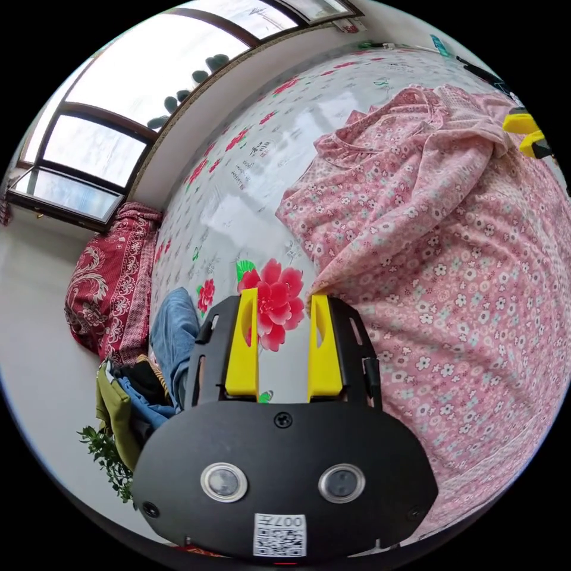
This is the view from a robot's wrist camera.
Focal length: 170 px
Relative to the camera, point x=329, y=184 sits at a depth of 19.0 cm.
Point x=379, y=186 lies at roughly 15.8 cm from the camera.
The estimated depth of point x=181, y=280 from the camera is 45.9 cm.
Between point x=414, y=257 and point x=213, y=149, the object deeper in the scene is point x=213, y=149.
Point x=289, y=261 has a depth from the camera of 22.7 cm.
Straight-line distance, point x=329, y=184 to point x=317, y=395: 22.7 cm.
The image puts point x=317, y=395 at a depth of 6.1 cm.
